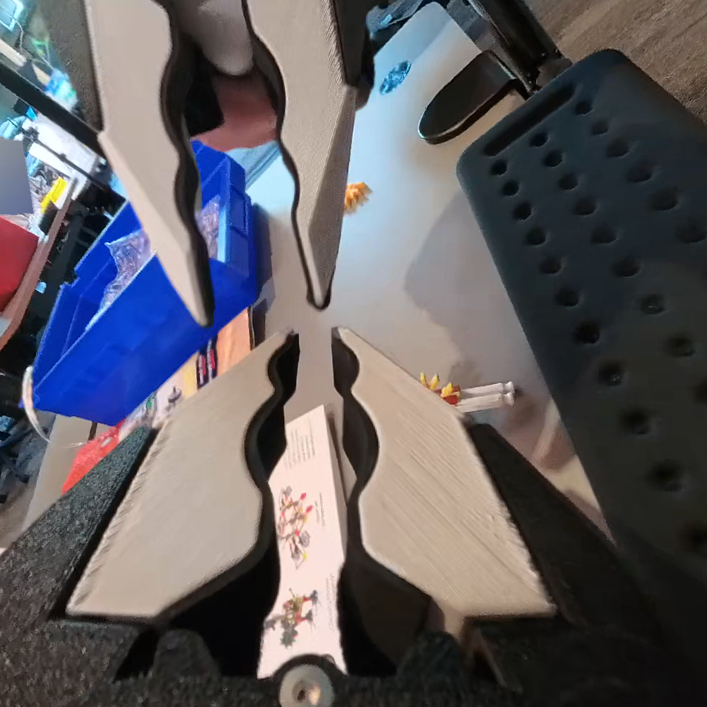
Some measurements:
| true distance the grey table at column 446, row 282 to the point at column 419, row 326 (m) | 0.031 |
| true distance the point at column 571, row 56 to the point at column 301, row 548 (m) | 1.706 |
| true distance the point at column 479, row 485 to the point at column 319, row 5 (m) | 0.140 |
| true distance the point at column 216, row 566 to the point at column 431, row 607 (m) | 0.030 |
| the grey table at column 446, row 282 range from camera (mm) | 306 |
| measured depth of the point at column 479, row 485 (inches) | 3.3 |
